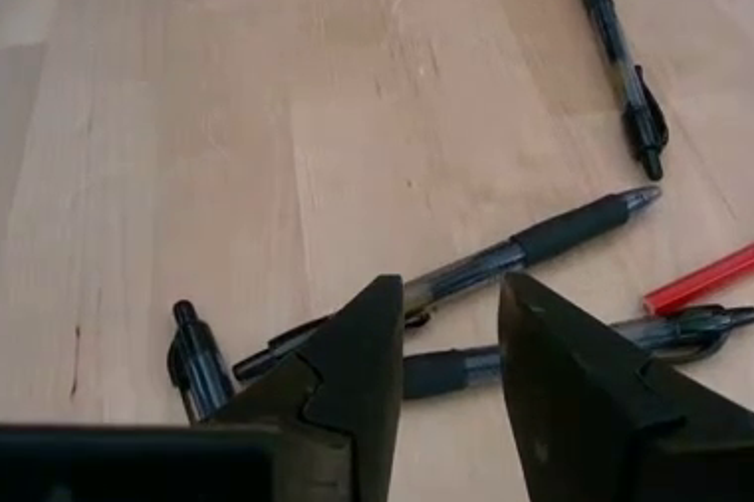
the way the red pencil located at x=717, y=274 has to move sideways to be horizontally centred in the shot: left.
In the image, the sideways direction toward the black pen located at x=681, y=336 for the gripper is right.
